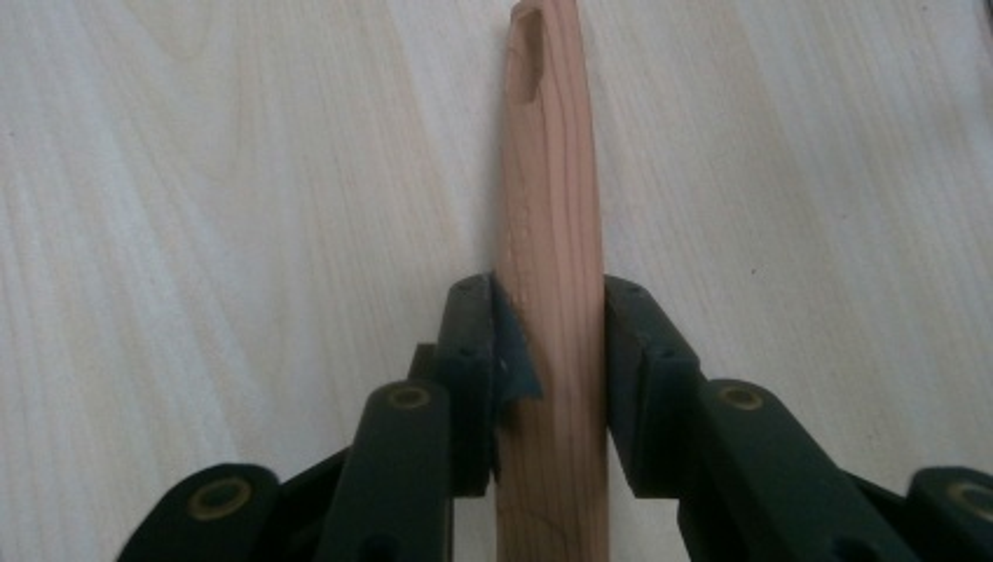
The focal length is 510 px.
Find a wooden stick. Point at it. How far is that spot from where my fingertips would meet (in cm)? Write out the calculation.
Where the fingertips would meet: at (535, 310), depth ≈ 11.2 cm
Wooden stick: at (549, 258), depth ≈ 8.5 cm
Ahead = object depth - fingertip depth = 8.5 - 11.2 = -2.7 cm
Right of the fingertips ≈ 0.0 cm
Down from the fingertips ≈ -1.0 cm
Distance = √(ahead² + right² + down²) = √((-2.7)² + 0.0² + (-1.0)²) = 2.9 cm
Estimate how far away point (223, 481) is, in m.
0.058
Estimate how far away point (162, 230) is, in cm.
11.3
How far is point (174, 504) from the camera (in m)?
0.054
